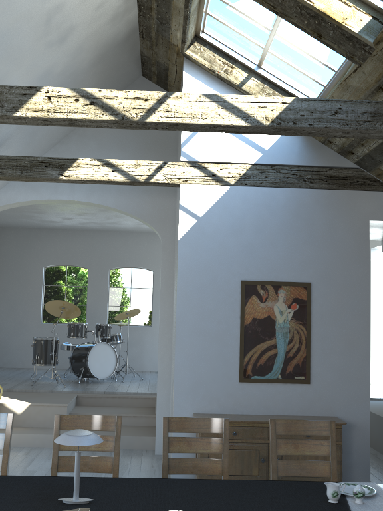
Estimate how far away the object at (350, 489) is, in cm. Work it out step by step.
Edge pixels: (340, 488), (376, 490)
True size ~ 20.6 cm
Size in pixels = sqrt((376 - 340)**2 + (490 - 488)**2) = 36 px
Focal length ~ 590 px
Depth = focal length * true size / size in pixels = 590 * 20.6 / 36 = 337.6 cm
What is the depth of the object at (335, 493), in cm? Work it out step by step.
Edge pixels: (334, 482), (334, 503)
True size ~ 11.2 cm
Size in pixels = 503 - 482 = 21 px
Depth = focal length * true size / size in pixels = 590 * 11.2 / 21 = 314.7 cm
